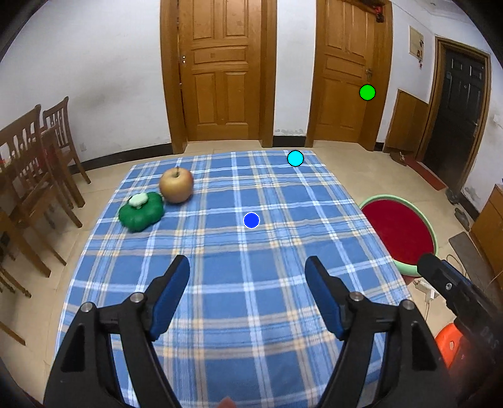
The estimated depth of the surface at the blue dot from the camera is 33 centimeters.
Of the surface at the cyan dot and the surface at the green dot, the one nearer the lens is the surface at the cyan dot.
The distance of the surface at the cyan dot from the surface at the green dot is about 213 centimeters.
